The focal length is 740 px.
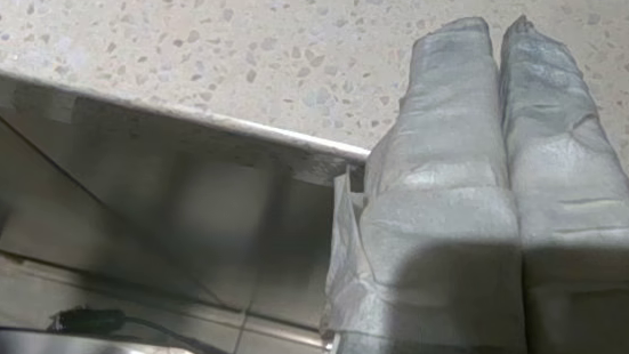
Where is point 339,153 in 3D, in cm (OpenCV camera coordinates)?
(0.9, -0.7, 23.5)

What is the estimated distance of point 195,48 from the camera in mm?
250

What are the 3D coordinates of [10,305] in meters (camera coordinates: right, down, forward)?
(-0.381, 0.160, 1.028)

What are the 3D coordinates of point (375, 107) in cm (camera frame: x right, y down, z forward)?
(2.0, -2.2, 23.7)

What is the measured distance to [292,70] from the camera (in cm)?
24.4

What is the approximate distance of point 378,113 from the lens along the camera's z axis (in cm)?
23.7

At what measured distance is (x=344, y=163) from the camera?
24.3cm

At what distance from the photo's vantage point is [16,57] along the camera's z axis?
0.836 feet

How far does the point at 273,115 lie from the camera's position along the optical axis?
23.9 cm

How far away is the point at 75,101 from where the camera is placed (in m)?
0.256

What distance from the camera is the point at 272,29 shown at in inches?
9.81

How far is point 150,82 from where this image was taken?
0.248 metres
